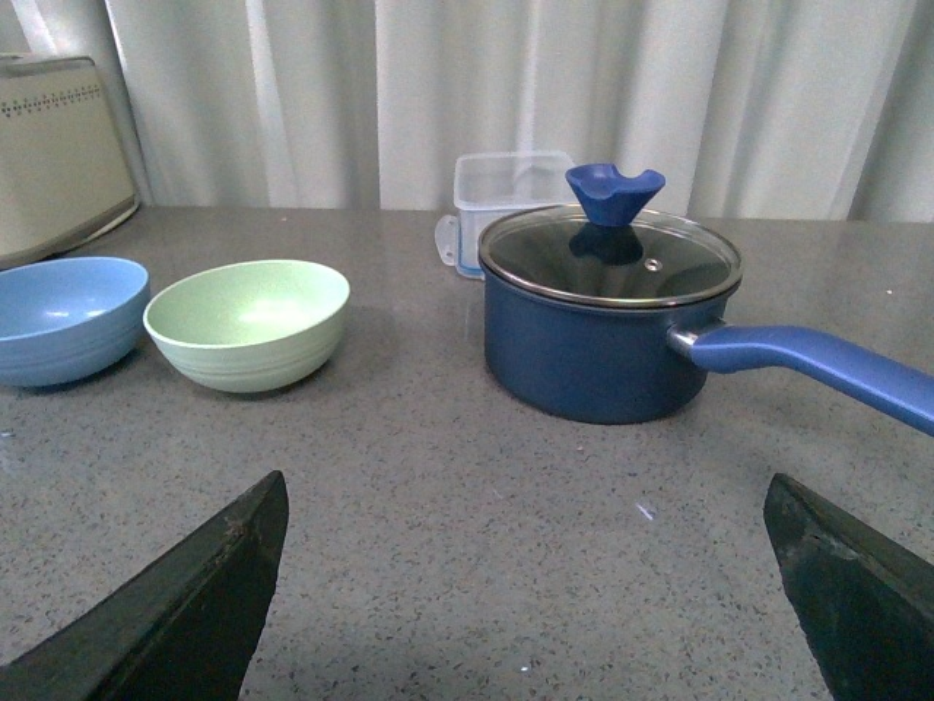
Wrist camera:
Query: How deep is the green bowl @ column 241, row 327 relative to the fingertips, in the gripper's pointing direction, in centimetres? Answer in JSON.
Result: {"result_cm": 31.8}
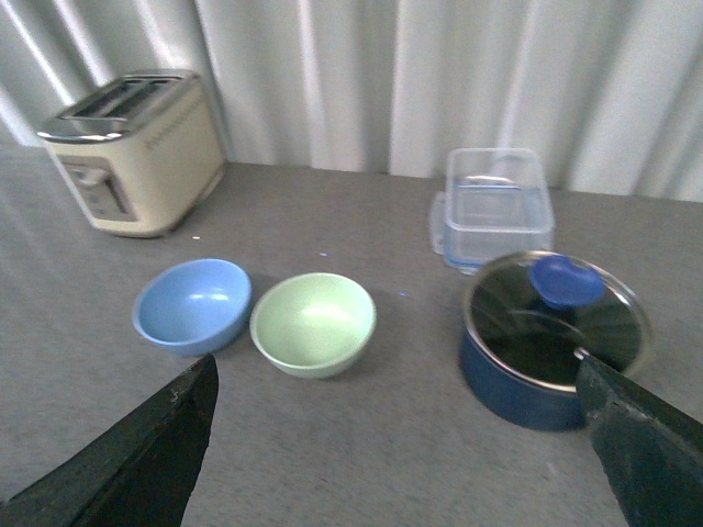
Query: How deep is the green bowl @ column 313, row 323 relative to the fingertips, in the gripper's pointing direction, in centimetres? Answer in JSON.
Result: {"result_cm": 34.2}
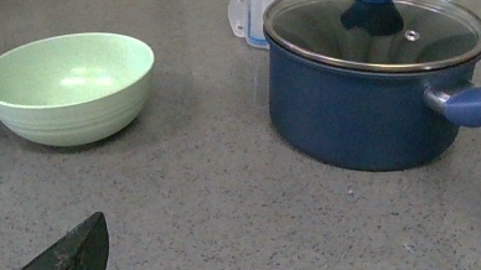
Query: How deep is the green bowl @ column 60, row 91 relative to the fingertips, in the gripper's pointing direction, in centimetres? Answer in JSON.
Result: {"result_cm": 31.5}
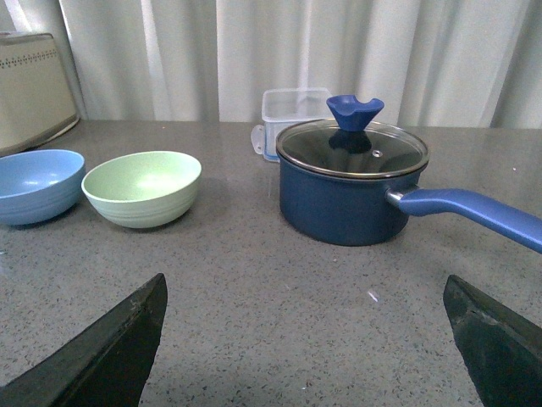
Query: How deep is the green bowl @ column 141, row 190 relative to the fingertips, in the gripper's pointing direction, in centimetres? Answer in JSON.
Result: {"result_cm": 32.0}
